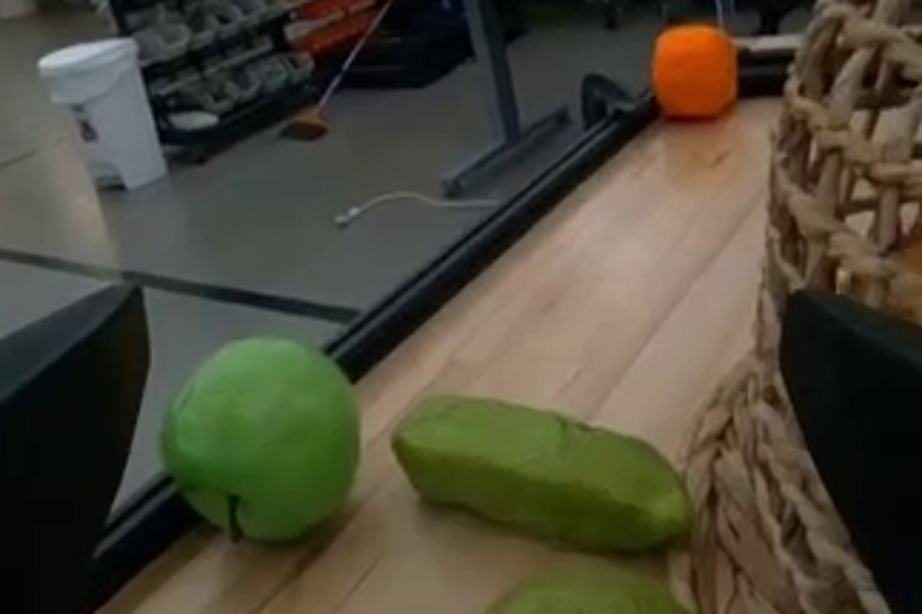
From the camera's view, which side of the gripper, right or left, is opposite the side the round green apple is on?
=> right
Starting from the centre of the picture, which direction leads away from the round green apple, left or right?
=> right
